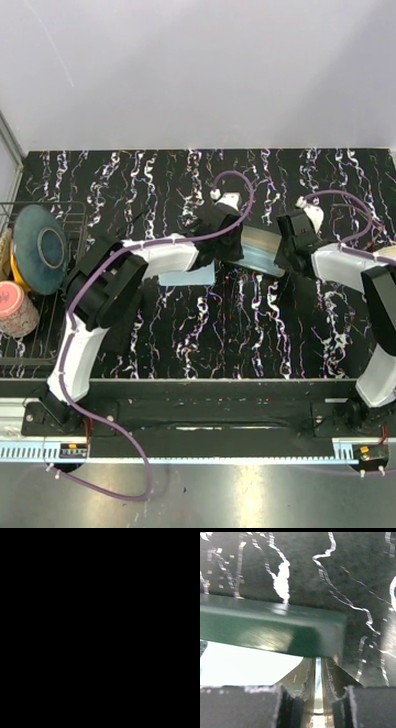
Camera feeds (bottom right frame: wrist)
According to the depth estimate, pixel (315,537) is 14.0cm from the camera.
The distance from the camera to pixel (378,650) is 14.2cm.
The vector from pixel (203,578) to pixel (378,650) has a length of 15.4cm.
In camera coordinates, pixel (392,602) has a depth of 13.2cm.
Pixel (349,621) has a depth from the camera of 14.4cm.
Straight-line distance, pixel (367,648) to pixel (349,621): 2.5cm.
